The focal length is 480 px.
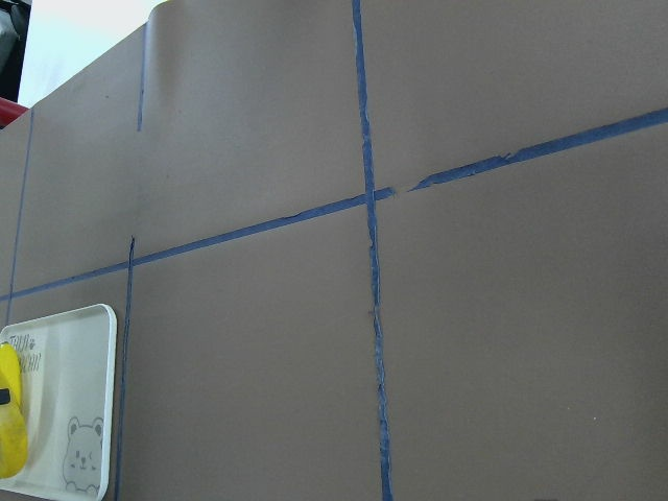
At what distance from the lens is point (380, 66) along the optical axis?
0.481 metres

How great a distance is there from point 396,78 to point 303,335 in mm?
267

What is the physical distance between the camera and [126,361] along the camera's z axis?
2.128 ft

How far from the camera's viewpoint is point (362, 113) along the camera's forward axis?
48.4 cm

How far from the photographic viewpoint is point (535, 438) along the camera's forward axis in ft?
1.115

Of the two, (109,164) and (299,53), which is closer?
(299,53)

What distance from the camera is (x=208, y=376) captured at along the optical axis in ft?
1.803

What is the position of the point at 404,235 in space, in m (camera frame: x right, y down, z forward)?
(0.062, -0.012, 0.431)

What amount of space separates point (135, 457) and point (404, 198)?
469 mm

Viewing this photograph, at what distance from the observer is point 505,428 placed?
0.353 metres

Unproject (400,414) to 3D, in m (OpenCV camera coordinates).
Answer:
(0.054, 0.139, 0.403)

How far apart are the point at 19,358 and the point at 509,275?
2.773 ft

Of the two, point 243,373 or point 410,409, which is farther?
point 243,373

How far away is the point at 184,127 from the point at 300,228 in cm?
27.4

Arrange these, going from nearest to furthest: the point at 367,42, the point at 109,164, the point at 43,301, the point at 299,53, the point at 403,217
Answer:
the point at 403,217 → the point at 367,42 → the point at 299,53 → the point at 109,164 → the point at 43,301

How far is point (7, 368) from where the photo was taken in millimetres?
805

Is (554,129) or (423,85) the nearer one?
(554,129)

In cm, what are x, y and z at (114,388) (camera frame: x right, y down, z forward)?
(-30.0, 19.0, 65.5)

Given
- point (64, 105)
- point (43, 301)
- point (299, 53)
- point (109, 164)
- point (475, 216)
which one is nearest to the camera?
point (475, 216)

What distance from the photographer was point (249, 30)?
0.616m

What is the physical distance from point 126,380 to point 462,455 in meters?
0.464

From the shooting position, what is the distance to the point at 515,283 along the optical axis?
367 millimetres

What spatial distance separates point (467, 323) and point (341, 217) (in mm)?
162
